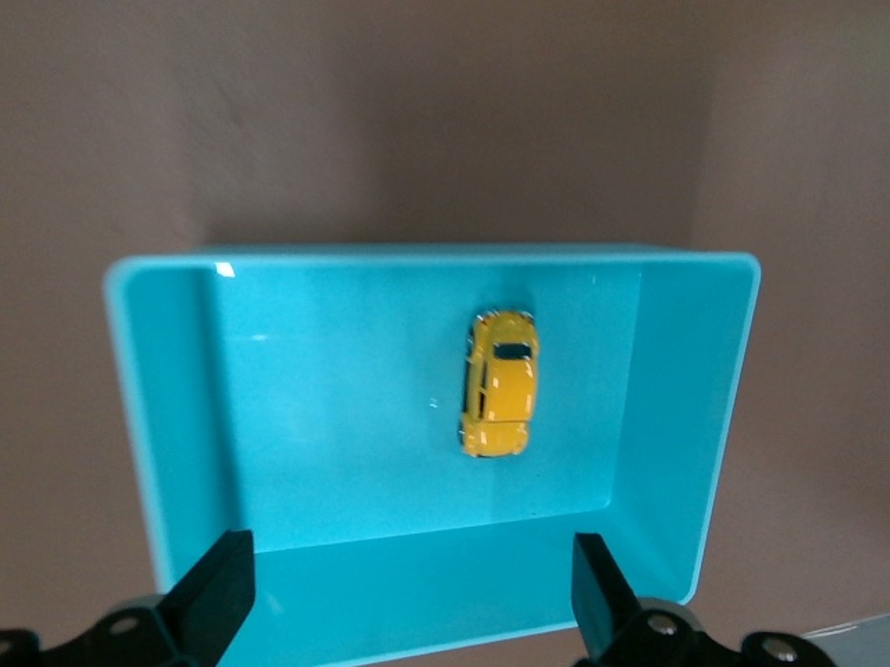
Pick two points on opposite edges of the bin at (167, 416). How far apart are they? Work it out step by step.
Physical size ≈ 30.2 cm
Edges: (135, 464), (723, 444)
Apparent size = √((723 - 135)² + (464 - 444)²) = 588 px
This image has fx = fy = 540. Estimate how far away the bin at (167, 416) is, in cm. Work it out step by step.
Depth = focal length · physical size / apparent size = 540 · 30.2 / 588 = 27.7 cm
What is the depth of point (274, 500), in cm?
35.2
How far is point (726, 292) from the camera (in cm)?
29.2
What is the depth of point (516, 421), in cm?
34.5
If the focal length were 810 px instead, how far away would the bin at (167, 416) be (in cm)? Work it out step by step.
Depth = focal length · physical size / apparent size = 810 · 30.2 / 588 = 41.6 cm
